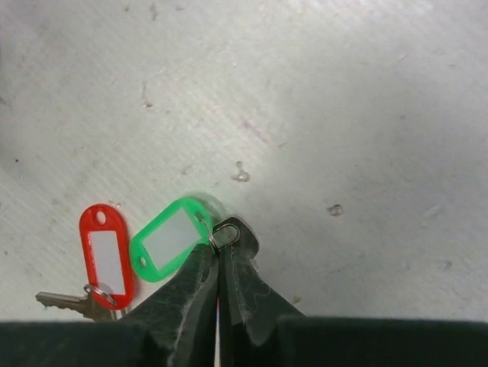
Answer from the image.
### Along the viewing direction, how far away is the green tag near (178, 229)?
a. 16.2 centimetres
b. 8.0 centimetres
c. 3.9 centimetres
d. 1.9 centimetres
a

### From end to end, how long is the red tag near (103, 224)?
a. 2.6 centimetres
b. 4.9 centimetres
b

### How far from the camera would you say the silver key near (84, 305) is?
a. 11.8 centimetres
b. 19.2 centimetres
b

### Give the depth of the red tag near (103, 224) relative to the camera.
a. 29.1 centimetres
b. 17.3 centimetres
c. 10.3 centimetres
b

